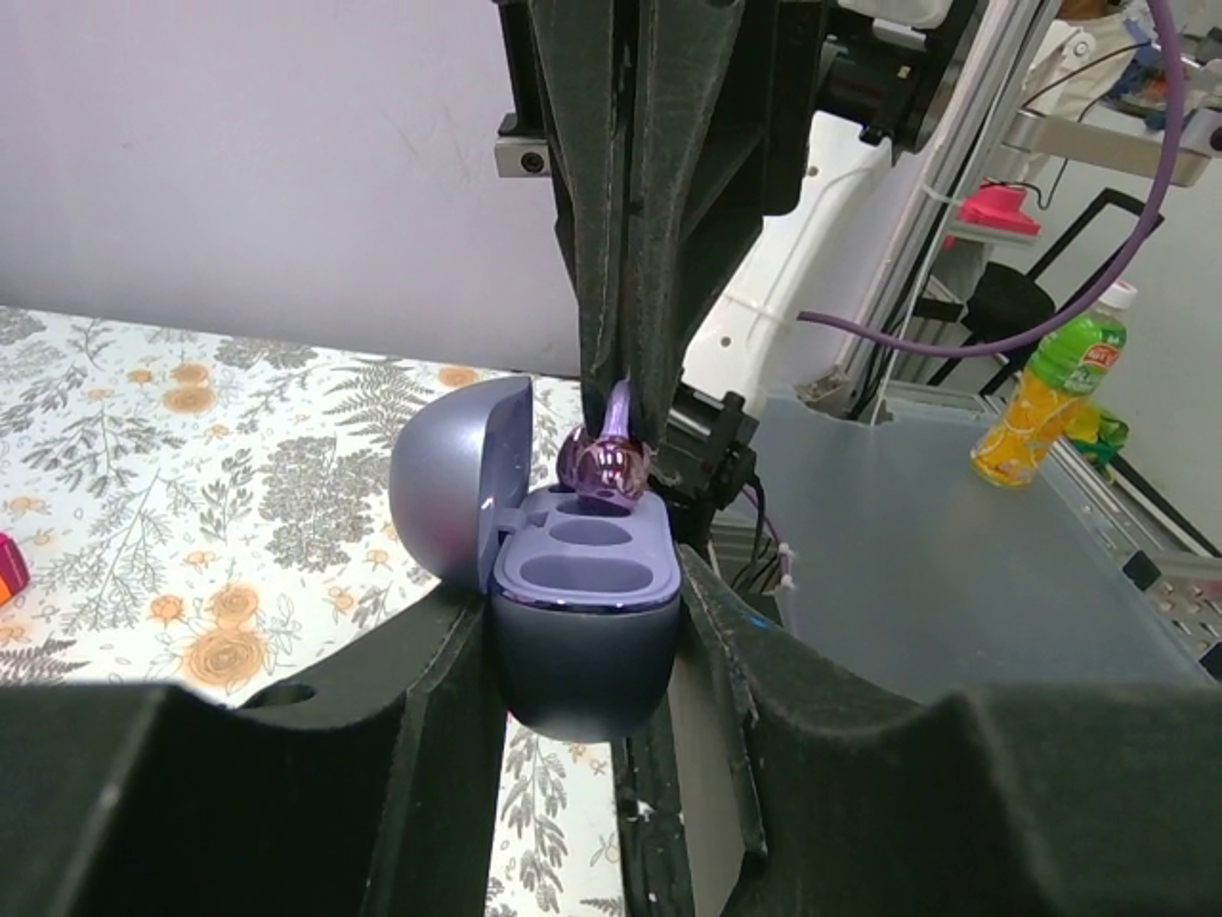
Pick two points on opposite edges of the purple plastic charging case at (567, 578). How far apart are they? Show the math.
True size ≈ 5.3 cm
Endpoints: (450, 395), (652, 710)
Apparent size = √((652 − 450)² + (710 − 395)²) = 374 px
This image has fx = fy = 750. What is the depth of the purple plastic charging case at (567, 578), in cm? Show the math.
Depth = focal length × true size ÷ apparent size = 750 × 5.3 ÷ 374 = 10.6 cm
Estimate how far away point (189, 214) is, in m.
0.692
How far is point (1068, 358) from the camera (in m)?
0.688
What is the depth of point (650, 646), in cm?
10.0
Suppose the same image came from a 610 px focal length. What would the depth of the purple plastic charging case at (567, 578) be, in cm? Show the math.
Depth = focal length × true size ÷ apparent size = 610 × 5.3 ÷ 374 = 8.6 cm
